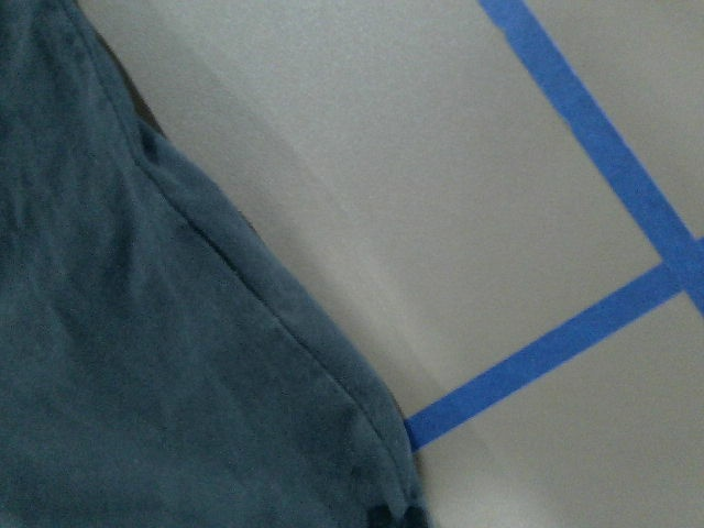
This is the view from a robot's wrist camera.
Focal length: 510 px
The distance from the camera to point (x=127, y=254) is 17 cm.
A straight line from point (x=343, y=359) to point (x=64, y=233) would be 10 cm long.
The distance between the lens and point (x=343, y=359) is 16 cm.
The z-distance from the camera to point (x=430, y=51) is 15 cm.
